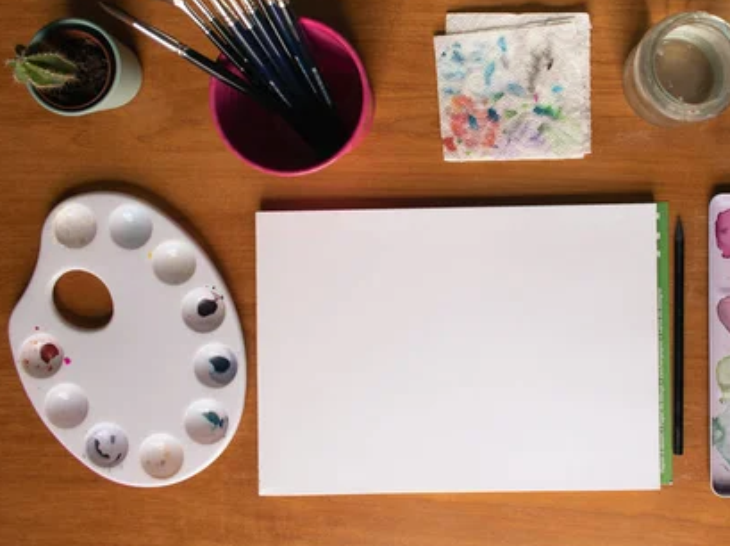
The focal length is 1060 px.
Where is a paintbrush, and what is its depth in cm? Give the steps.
Pixel: (229, 79)
Endpoints: (100, 2), (336, 147)
Apparent size = sqrt((336 - 100)^2 + (147 - 2)^2) = 277 px
True size ≈ 18.9 cm
Distance from the camera = focal length * true size / apparent size = 1060 * 18.9 / 277 = 72.3 cm
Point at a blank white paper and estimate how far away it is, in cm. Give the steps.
Pixel: (457, 350)
Endpoints: (257, 354), (657, 347)
Apparent size = sqrt((657 - 257)^2 + (354 - 347)^2) = 400 px
True size ≈ 29.0 cm
Distance from the camera = focal length * true size / apparent size = 1060 * 29.0 / 400 = 76.8 cm
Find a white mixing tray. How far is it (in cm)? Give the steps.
Pixel: (141, 354)
Endpoints: (91, 193), (174, 482)
Apparent size = sqrt((174 - 91)^2 + (482 - 193)^2) = 301 px
True size ≈ 22.0 cm
Distance from the camera = focal length * true size / apparent size = 1060 * 22.0 / 301 = 77.5 cm
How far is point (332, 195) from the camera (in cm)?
77.3
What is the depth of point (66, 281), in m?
0.780
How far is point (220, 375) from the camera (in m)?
0.776
